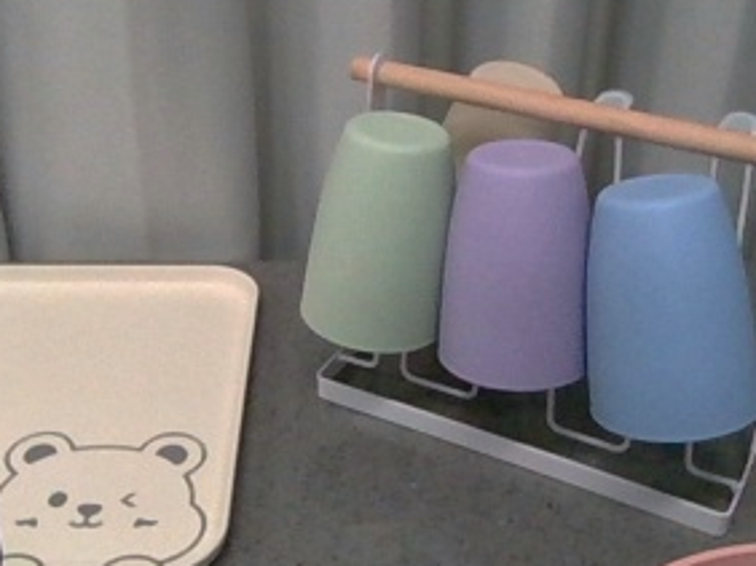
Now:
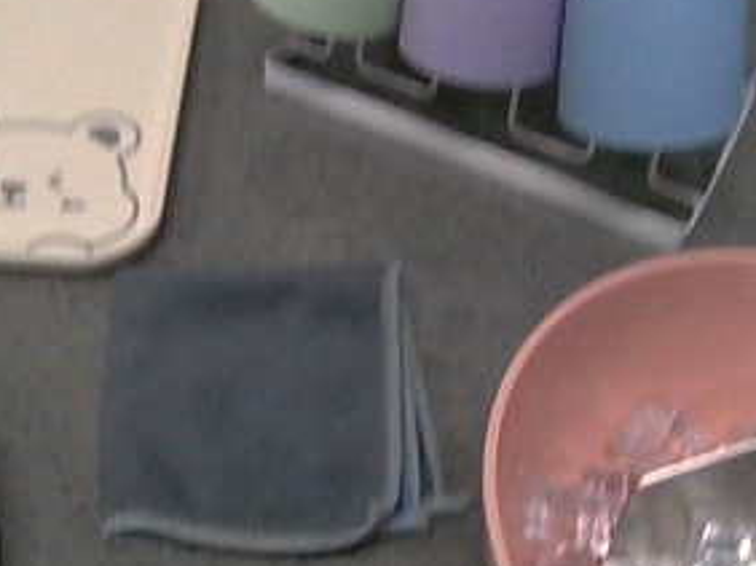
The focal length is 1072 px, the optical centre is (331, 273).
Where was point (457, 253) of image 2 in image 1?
[508, 551]
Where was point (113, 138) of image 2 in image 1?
[181, 457]
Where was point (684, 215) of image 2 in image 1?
[725, 499]
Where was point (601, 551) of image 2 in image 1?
out of view
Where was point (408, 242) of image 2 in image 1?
[461, 543]
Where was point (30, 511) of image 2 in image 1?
out of view
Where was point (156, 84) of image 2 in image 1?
[219, 402]
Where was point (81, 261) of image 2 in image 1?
out of view
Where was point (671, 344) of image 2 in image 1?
out of view
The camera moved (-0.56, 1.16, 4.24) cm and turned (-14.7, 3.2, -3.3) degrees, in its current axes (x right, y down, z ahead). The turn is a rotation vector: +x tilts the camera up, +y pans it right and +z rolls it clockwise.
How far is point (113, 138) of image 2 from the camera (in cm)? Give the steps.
In image 1: (181, 457)
Lens distortion: small
With the camera's turn undone = (181, 457) rotated by (14.7, -3.2, 3.3) degrees = (118, 170)
Shift in y = 170 - 138 = 32 px
Pixels from centre = 170 - 273 = -103 px
Depth = (focal length * move down - pixels from centre * move ahead) / shift = (1072 * 1.16 - (-103) * 4.24) / 32 = (1243.52 - (-436.72)) / 32 = 1680.24 / 32 = 52.5 cm
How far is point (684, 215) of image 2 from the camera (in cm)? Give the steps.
In image 1: (725, 499)
Lens distortion: small
With the camera's turn undone = (725, 499) rotated by (14.7, -3.2, 3.3) degrees = (645, 239)
Shift in x = 645 - 684 = -39 px
Pixels from centre = 645 - 331 = 314 px
Depth = (focal length * move right - pixels from centre * move ahead) / shift = (1072 * (-0.56) - 314 * 4.24) / (-39) = (-600.32 - 1331.36) / (-39) = -1931.68 / (-39) = 49.5 cm
